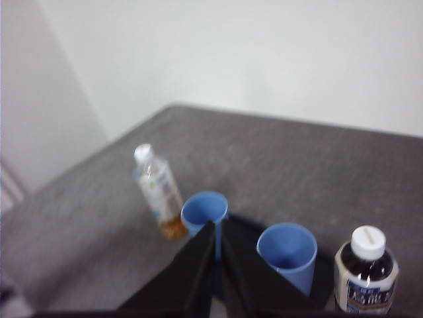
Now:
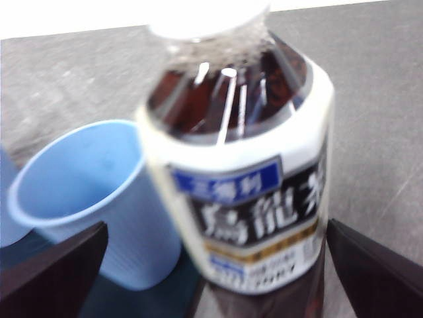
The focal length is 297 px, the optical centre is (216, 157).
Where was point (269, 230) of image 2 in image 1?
[371, 303]
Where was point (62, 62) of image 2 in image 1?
[227, 137]
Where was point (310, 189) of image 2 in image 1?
[386, 295]
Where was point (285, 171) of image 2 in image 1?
[379, 291]
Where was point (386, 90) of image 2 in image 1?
out of view
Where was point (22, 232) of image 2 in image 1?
hidden
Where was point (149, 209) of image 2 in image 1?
[309, 275]
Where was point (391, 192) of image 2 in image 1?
out of view
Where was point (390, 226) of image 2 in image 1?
out of view
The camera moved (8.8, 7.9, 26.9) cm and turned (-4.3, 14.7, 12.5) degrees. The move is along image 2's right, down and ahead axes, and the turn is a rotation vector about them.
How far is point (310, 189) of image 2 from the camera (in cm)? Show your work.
Same point in image 1: (386, 295)
Lens distortion: small
Without the rotation = (386, 295) rotated by (4.3, -14.7, -12.5) degrees = (313, 229)
Disparity in y = 229 − 189 = 40 px
Pixels from centre = 229 − 157 = 72 px
Depth = (focal length × move down − pixels from centre × move ahead) / disparity = (297 × 7.9 − 72 × 26.9) / 40 = (2346.3 − 1936.8) / 40 = 409.5 / 40 = 10.2 cm
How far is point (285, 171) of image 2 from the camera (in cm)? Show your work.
Same point in image 1: (379, 291)
Lens distortion: small
Without the rotation = (379, 291) rotated by (4.3, -14.7, -12.5) degrees = (307, 227)
Disparity in y = 227 − 171 = 56 px
Pixels from centre = 227 − 157 = 70 px
Depth = (focal length × move down − pixels from centre × move ahead) / disparity = (297 × 7.9 − 70 × 26.9) / 56 = (2346.3 − 1883) / 56 = 463.3 / 56 = 8.3 cm
